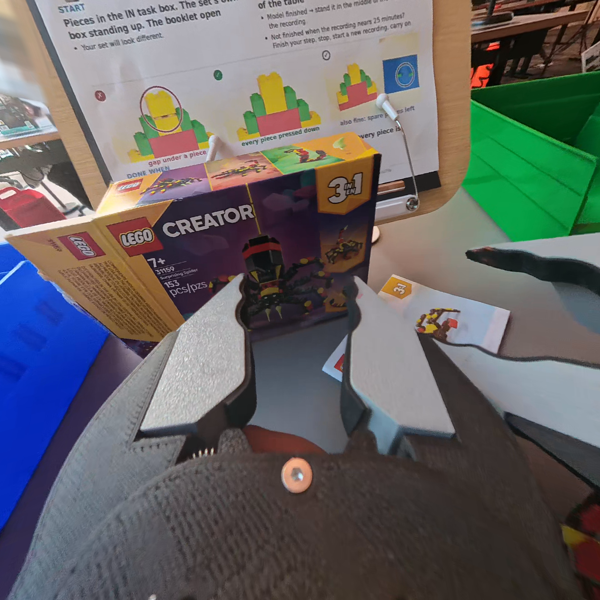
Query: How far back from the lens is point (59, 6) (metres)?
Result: About 0.168 m from the camera.
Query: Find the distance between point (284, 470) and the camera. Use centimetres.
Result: 5.1 cm.
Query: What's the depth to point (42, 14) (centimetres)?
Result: 16.7 cm, roughly.
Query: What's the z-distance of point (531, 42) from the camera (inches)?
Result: Looks like 52.1 in.
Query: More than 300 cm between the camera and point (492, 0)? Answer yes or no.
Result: no
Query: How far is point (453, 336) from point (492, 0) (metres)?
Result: approx 2.359 m
